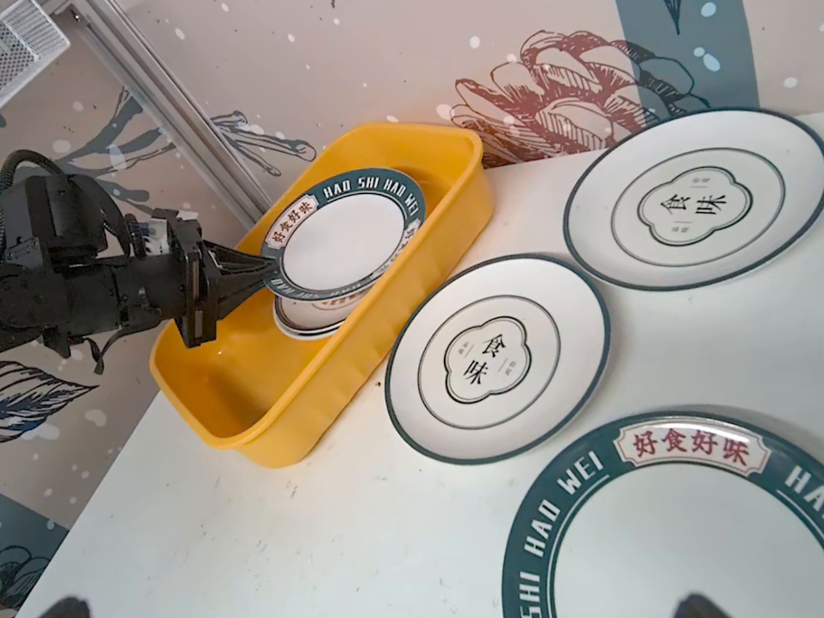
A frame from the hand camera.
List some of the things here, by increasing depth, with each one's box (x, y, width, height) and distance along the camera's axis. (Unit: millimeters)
1. white plate: [386, 255, 223, 208], 449 mm
2. yellow plastic bin: [150, 123, 343, 345], 581 mm
3. white plate: [261, 168, 164, 134], 598 mm

